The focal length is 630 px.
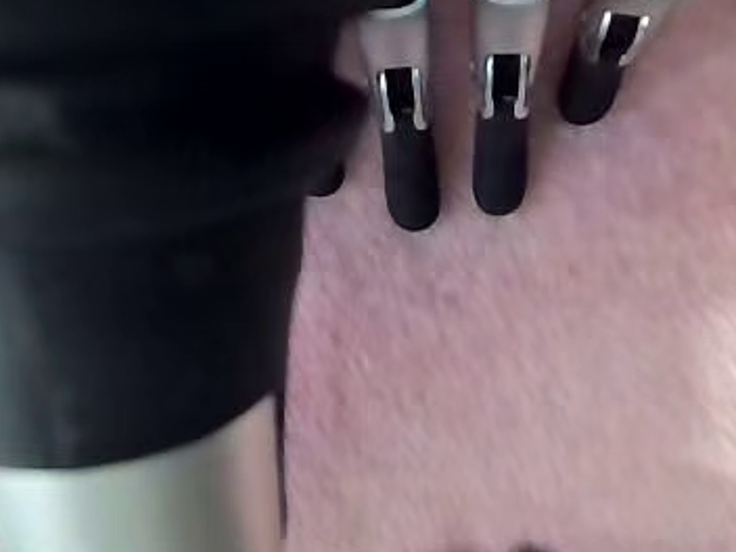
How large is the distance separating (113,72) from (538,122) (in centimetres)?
13.0

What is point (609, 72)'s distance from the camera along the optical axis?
0.460ft

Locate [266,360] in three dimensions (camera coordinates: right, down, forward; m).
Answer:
(-0.010, 0.009, 0.067)

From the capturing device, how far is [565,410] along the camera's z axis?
177 millimetres

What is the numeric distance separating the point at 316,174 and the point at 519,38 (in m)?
0.079

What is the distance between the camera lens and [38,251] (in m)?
0.052

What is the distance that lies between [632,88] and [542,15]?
0.167ft

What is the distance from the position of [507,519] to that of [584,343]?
57 millimetres

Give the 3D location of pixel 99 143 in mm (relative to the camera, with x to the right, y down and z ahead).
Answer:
(-20, -10, 50)

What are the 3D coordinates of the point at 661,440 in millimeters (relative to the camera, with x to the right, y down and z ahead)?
(84, 47, 175)

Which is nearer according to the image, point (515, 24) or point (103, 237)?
point (103, 237)

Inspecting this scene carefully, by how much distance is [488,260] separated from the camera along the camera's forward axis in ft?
0.561

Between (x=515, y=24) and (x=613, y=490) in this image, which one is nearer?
(x=515, y=24)

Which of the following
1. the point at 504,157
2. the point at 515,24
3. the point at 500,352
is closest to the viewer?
the point at 515,24

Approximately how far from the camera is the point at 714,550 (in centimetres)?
18.2

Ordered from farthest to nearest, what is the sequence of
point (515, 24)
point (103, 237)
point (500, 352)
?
point (500, 352), point (515, 24), point (103, 237)

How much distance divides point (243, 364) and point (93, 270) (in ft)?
0.057

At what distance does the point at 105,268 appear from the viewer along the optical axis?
0.054 metres

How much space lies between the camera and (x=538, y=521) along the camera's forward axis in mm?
183

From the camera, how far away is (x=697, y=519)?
0.590 ft

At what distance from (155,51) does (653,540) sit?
0.192 metres

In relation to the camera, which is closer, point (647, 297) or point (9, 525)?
point (9, 525)

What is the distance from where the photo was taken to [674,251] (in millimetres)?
165
